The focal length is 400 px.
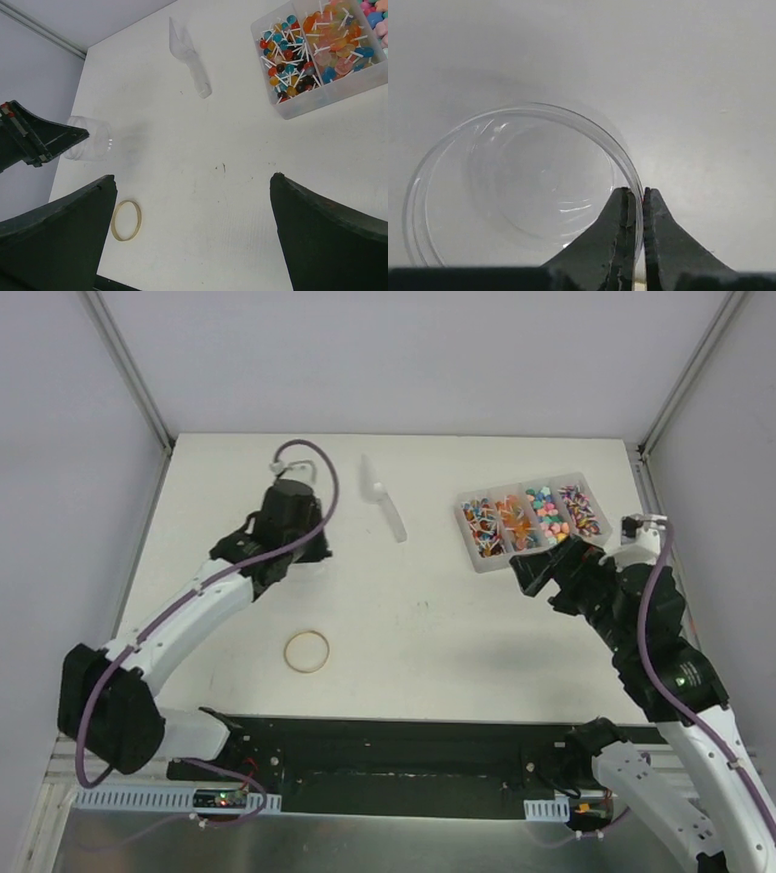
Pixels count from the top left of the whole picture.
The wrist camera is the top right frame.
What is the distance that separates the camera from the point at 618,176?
0.302 m

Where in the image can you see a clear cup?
[519,185]

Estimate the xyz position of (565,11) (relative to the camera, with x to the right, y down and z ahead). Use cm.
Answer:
(-1.1, -9.7, 29.6)

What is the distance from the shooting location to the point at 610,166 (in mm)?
301

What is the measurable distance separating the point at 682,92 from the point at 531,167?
12.5 cm

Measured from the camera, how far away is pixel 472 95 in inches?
11.61

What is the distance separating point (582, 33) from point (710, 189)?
0.153 m

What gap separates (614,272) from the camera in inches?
2.97

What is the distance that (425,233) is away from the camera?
0.296 m

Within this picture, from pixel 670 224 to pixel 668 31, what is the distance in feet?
0.754

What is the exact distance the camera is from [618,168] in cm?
30.2

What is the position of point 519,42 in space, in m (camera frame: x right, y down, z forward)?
(-0.043, -0.073, 0.295)

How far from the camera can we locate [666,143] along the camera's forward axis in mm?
303

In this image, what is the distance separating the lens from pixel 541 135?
29.7 centimetres

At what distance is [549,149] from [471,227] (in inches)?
3.02
